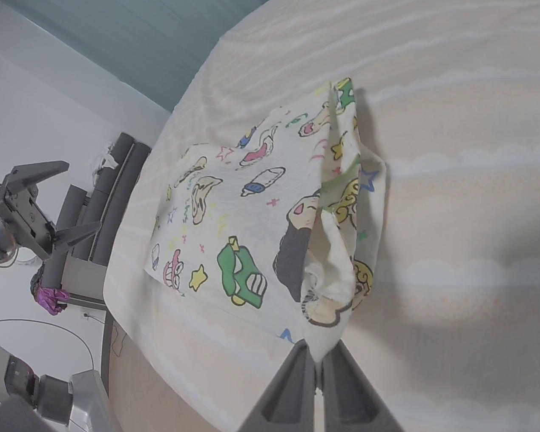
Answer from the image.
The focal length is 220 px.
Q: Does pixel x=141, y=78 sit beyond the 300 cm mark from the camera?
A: no
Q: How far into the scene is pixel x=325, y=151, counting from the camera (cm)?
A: 12.6
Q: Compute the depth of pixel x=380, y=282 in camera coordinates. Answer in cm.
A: 11.9
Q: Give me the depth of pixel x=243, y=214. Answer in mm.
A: 136
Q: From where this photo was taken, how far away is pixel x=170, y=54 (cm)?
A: 155.3
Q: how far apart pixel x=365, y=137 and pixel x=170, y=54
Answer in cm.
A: 209.9
